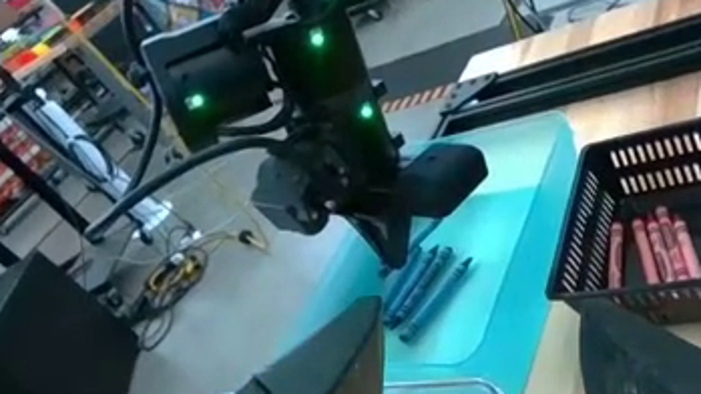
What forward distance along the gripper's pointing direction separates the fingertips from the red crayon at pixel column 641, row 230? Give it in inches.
13.4 in
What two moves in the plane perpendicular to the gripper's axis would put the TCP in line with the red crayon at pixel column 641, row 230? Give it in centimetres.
14.4 cm right, 11.6 cm down
